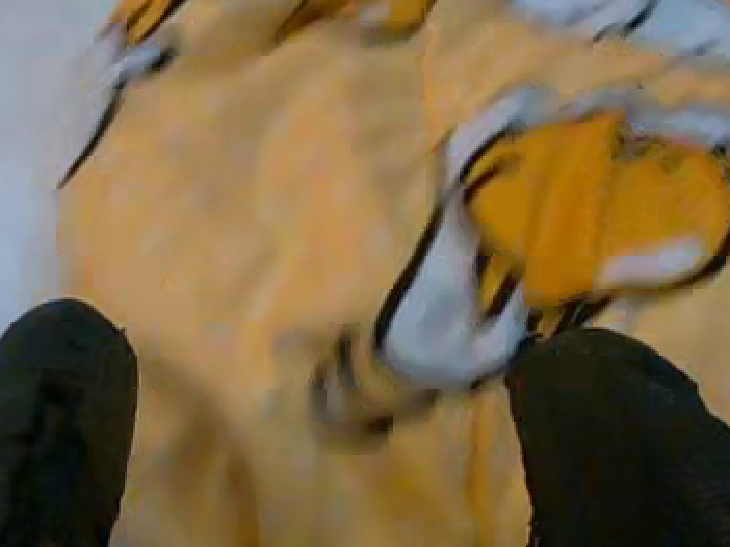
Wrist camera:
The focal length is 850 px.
the spot at pixel (x=238, y=248) camera depth:
0.312 m
closest to lens, the spot at pixel (x=356, y=471) or the spot at pixel (x=28, y=288):
the spot at pixel (x=356, y=471)
Distance (the spot at pixel (x=560, y=350), the spot at pixel (x=485, y=412)):
0.202 m
measured depth of the spot at pixel (x=321, y=369):
0.294 m
the spot at pixel (x=485, y=412) camera distance:
0.300 m
camera depth of the spot at pixel (x=560, y=350):
0.103 m
estimated 3D distance, the spot at pixel (x=28, y=288) to the spot at pixel (x=356, y=471):
0.156 m
sensor-to-spot at pixel (x=508, y=209) distance:
0.346 m
